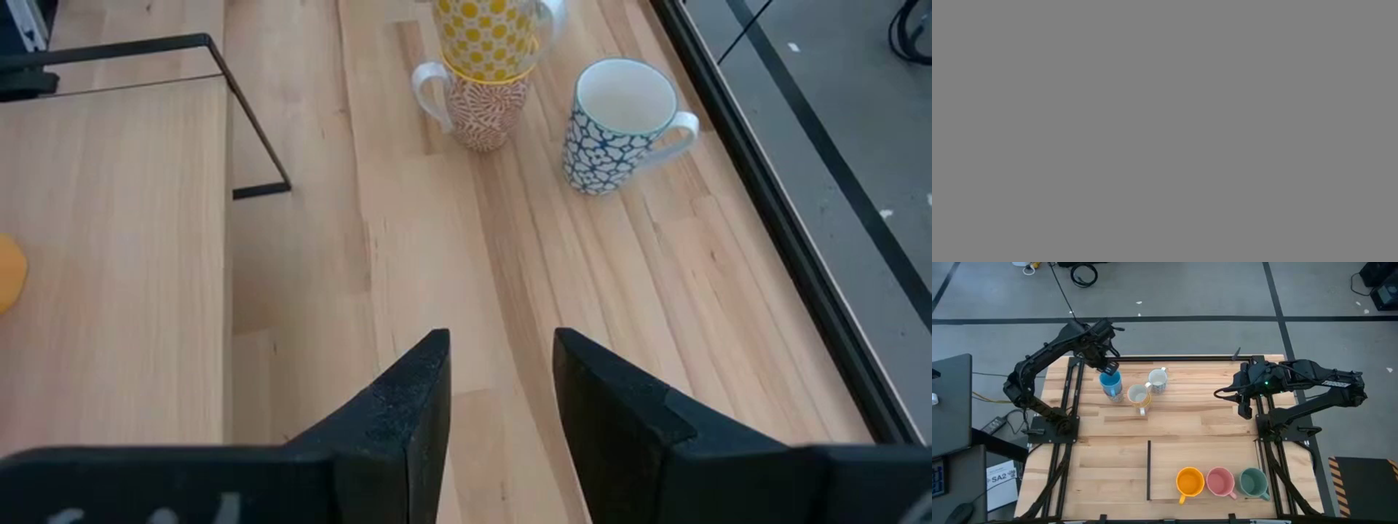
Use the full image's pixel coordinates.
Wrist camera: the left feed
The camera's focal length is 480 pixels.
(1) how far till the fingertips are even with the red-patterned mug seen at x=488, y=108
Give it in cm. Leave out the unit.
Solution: 35.4
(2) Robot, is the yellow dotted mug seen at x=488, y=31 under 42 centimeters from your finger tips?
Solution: yes
